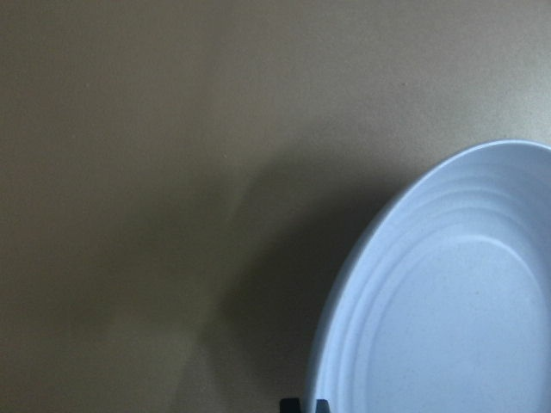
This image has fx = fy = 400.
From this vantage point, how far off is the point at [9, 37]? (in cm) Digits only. 13.5
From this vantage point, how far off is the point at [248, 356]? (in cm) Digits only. 18.4
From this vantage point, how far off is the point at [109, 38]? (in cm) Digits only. 14.7
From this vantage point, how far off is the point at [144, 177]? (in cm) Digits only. 15.7
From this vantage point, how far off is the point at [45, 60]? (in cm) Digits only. 14.0
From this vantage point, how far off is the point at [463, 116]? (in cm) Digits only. 21.7
